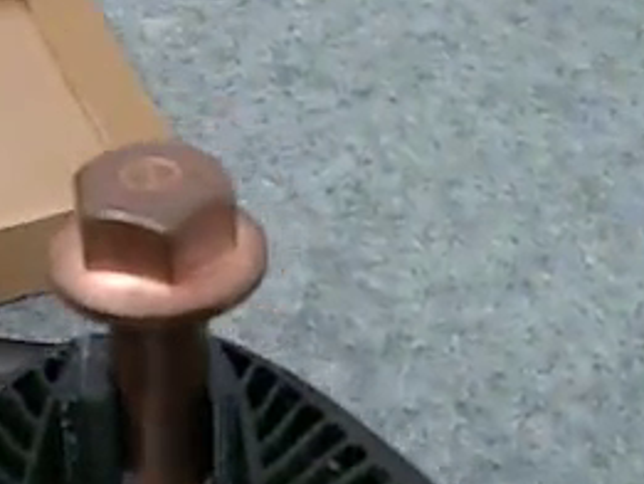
Which one is farther, camera-wise: pixel (361, 38) or pixel (201, 433)?
Answer:
pixel (361, 38)
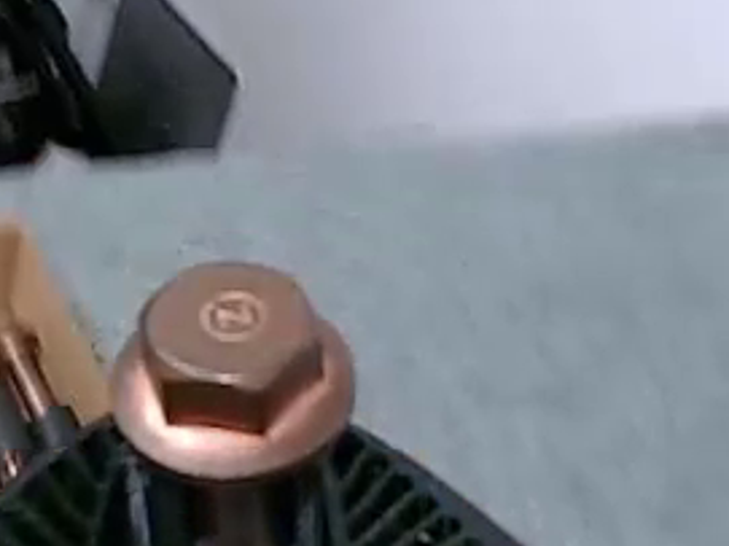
Which one is farther, camera-wise: the copper bolt at pixel (229, 375) or pixel (404, 256)?
Answer:
pixel (404, 256)
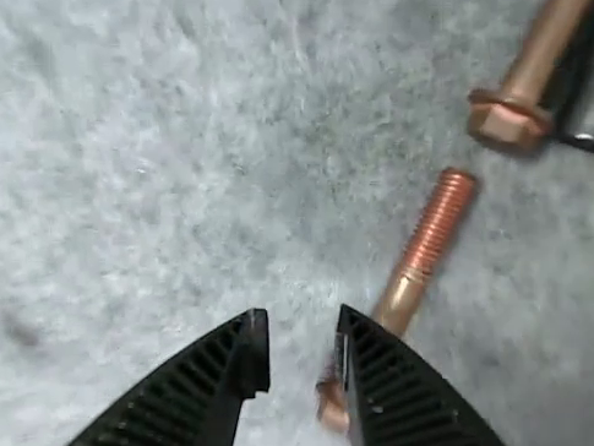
Which one is farther, camera-wise: pixel (225, 385) or pixel (265, 227)?
Answer:
pixel (265, 227)
